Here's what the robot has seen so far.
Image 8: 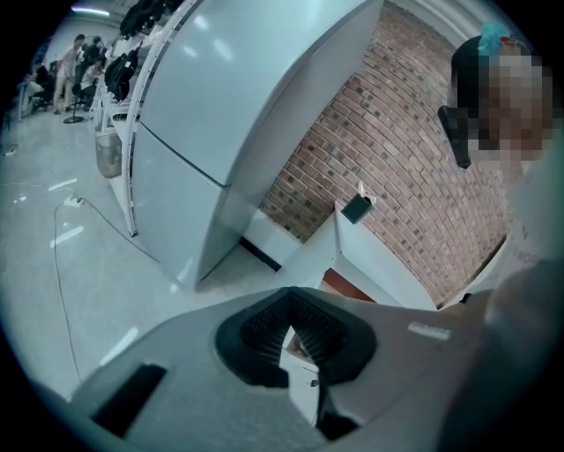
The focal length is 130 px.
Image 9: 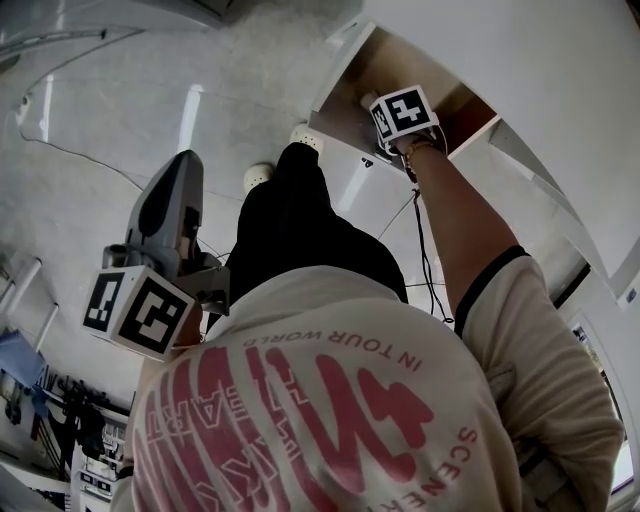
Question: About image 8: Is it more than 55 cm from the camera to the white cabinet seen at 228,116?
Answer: No

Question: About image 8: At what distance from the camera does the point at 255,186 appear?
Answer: Depth: 54.0 cm.

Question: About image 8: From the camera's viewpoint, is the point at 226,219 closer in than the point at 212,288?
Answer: Yes

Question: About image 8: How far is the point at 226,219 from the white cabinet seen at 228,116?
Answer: Somewhere around 34.2 cm.

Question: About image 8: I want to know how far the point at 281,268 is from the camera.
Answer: Looks like 97.4 cm.

